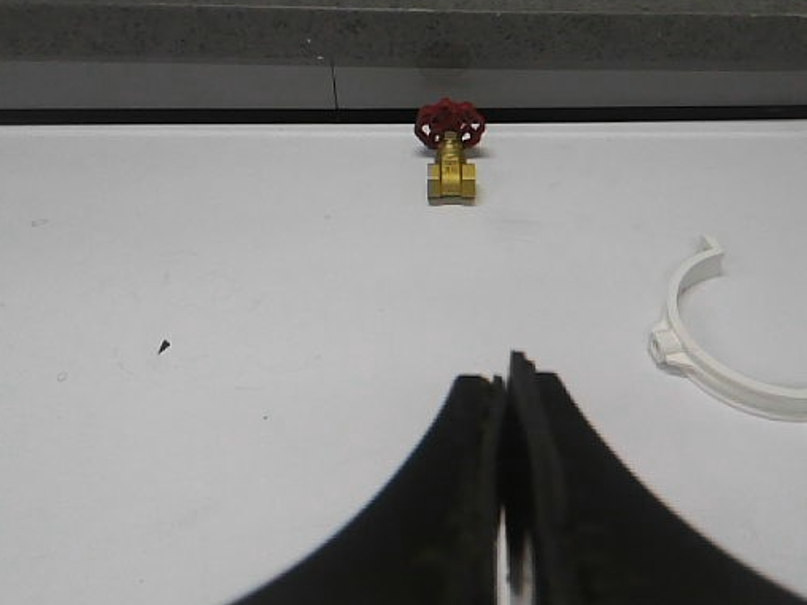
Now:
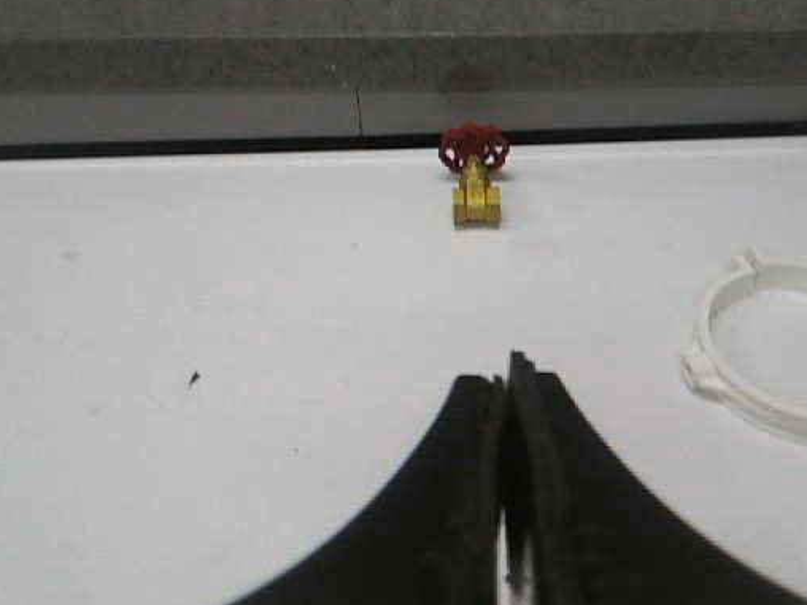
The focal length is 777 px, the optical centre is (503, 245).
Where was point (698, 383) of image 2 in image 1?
[664, 358]
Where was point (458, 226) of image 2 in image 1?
[432, 201]
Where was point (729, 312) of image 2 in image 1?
[698, 290]
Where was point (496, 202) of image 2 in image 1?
[471, 178]
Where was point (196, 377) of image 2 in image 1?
[166, 345]
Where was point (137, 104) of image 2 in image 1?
[109, 71]
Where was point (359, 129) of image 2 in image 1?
[334, 102]
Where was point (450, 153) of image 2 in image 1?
[426, 128]
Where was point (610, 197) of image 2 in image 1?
[585, 177]
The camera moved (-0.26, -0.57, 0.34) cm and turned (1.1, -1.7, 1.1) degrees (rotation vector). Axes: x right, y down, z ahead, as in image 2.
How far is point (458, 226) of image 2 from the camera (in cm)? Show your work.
Same point in image 1: (432, 201)
Lens distortion: small
With the camera's turn undone = (432, 201) rotated by (-1.1, 1.7, -1.1) degrees = (455, 217)
Disparity in y = 217 - 226 = -9 px, too small to triangulate
Depth by eye ~ 54.7 cm
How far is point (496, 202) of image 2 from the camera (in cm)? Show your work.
Same point in image 1: (471, 178)
Lens distortion: small
With the camera's turn undone = (471, 178) rotated by (-1.1, 1.7, -1.1) degrees = (493, 193)
Disparity in y = 193 - 202 = -9 px, too small to triangulate
Depth by eye ~ 53.3 cm
